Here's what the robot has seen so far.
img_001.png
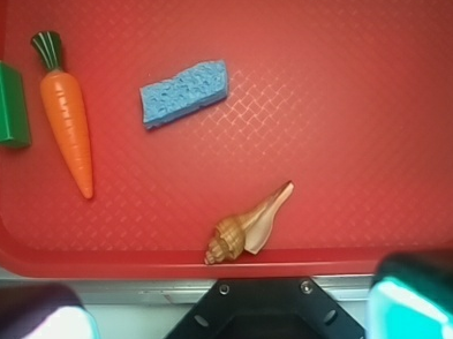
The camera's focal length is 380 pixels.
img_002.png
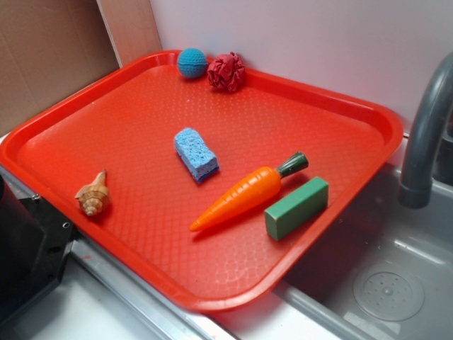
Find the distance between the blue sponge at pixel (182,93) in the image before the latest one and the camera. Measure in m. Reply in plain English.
0.284m from the camera.

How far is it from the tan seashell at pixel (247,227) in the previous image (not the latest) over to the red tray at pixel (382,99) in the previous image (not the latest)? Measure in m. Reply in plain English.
About 0.149m.

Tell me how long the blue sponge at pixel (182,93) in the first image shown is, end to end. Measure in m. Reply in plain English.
About 0.069m, I think.

